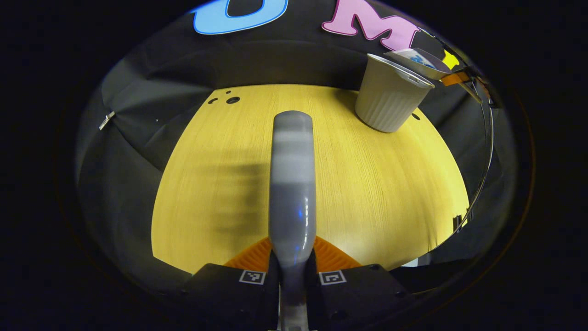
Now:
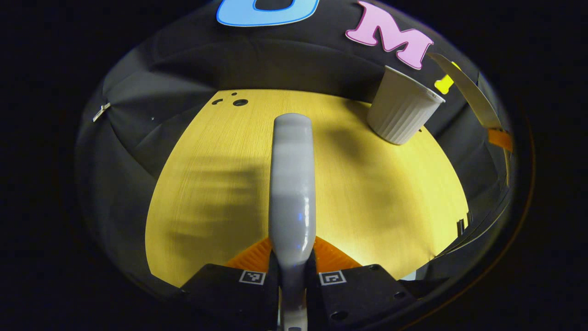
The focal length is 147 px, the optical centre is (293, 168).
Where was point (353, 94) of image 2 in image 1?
[341, 83]
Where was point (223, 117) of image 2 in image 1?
[218, 115]
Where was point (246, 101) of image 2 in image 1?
[238, 98]
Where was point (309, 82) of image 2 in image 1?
[298, 75]
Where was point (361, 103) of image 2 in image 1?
[349, 92]
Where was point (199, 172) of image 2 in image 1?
[197, 165]
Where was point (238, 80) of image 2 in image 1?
[230, 79]
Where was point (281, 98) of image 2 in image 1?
[271, 93]
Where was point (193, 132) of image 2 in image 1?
[192, 131]
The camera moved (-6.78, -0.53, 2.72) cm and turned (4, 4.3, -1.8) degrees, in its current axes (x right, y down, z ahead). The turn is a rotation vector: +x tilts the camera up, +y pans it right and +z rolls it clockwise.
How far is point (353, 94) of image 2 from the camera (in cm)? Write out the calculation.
Same point in image 1: (341, 83)
Lens distortion: too large to triangulate
Depth by eye ≈ 50.2 cm
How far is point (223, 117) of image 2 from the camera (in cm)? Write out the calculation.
Same point in image 1: (218, 115)
Lens distortion: too large to triangulate
Depth by eye ≈ 38.7 cm
